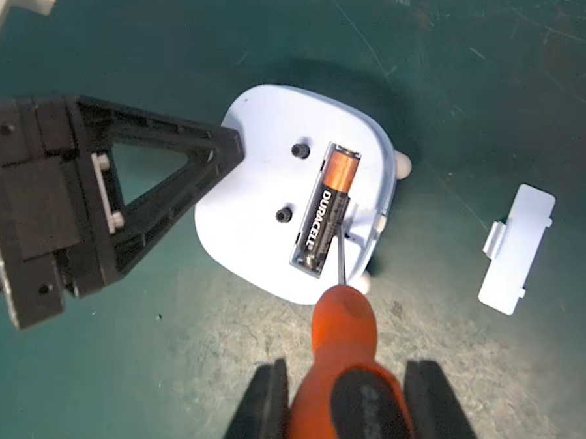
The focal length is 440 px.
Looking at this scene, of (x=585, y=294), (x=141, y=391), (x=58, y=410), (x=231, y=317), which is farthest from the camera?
(x=58, y=410)

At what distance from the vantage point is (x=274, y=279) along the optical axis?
0.712 feet

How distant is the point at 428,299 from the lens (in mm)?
226

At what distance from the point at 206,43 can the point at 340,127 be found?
0.118m

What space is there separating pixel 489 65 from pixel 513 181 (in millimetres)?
56

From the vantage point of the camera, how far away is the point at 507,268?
21.0cm

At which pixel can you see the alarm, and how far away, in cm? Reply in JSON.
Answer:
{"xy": [268, 197], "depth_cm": 21.4}

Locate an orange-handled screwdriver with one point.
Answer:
[340, 318]

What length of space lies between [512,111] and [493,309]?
91mm

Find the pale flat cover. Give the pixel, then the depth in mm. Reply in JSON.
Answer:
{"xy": [517, 249], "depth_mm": 208}

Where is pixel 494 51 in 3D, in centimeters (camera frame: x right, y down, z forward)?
(10.3, -8.0, 20.6)

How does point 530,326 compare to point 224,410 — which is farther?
point 224,410

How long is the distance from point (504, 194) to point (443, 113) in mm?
48

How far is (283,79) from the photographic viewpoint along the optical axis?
248 millimetres

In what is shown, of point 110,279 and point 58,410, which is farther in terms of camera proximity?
point 58,410

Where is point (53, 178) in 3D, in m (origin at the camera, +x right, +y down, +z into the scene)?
(-0.077, -0.013, 0.149)

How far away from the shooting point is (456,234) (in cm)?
21.9

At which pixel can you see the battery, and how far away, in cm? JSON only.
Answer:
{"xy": [326, 208], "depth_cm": 20.2}

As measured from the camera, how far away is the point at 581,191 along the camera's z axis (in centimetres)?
19.7

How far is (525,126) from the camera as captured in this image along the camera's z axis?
203 millimetres

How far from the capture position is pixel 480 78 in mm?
209
